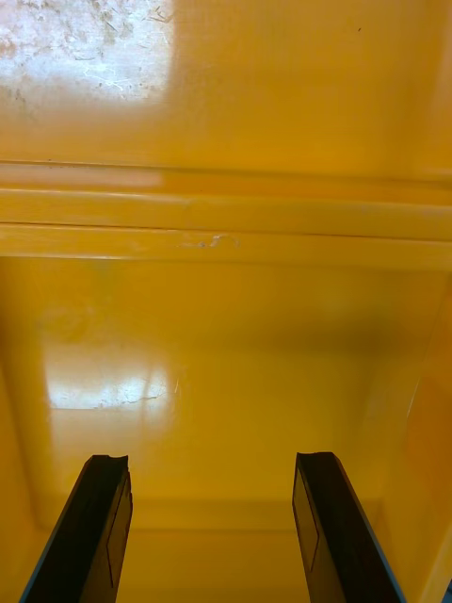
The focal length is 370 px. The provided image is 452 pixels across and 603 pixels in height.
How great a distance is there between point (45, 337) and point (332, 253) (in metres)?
0.195

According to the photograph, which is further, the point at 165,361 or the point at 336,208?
the point at 165,361

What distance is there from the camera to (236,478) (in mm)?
302

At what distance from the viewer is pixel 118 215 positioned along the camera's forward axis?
0.155m

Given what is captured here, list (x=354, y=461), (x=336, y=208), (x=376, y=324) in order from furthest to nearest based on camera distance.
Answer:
(x=354, y=461)
(x=376, y=324)
(x=336, y=208)

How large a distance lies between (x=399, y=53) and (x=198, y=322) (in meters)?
0.189

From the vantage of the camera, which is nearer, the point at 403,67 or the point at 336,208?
the point at 336,208

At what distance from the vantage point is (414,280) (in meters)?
0.238

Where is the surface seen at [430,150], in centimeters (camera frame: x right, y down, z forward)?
(12.1, -8.1, 20.8)

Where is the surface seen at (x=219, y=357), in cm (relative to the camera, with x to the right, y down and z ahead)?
(0.2, 4.5, 25.8)

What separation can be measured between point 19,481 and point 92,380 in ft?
0.363

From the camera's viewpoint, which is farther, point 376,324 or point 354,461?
point 354,461

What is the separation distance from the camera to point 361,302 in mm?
244

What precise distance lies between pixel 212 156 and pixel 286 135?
0.043 m

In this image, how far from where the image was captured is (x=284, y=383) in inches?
10.54

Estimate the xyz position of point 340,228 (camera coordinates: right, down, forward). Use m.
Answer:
(0.053, -0.028, 0.159)

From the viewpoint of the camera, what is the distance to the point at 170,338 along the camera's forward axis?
25.2cm

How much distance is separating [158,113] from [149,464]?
0.254 metres

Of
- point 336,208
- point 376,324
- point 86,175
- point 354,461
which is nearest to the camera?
point 336,208

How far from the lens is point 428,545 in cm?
25.5

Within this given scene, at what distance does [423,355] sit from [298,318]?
0.097 metres

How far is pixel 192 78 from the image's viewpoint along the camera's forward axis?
0.634 feet

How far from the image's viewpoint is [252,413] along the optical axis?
277 mm
